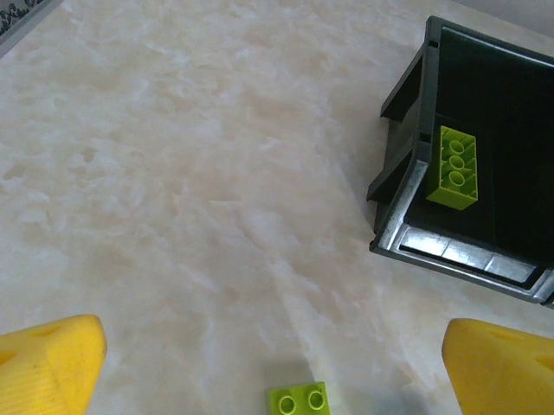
Input: Can you tell me which is farther away, the spot at x=347, y=402 or the spot at x=80, y=37?
Output: spot at x=80, y=37
Input: Which is at less depth: the spot at x=86, y=57 or the spot at x=504, y=36?
Output: spot at x=86, y=57
Input: In terms of distance to the camera, which is greater: the spot at x=372, y=92 or the spot at x=400, y=214?
Output: spot at x=372, y=92
Input: Say the depth of the spot at x=489, y=398. (in m)
Output: 0.076
Input: For the log: distance between the spot at x=489, y=398 and the spot at x=86, y=57 in m?
Output: 0.343
Input: Length of the straight line joining the spot at x=400, y=214 and the spot at x=80, y=37 in m?
Output: 0.305
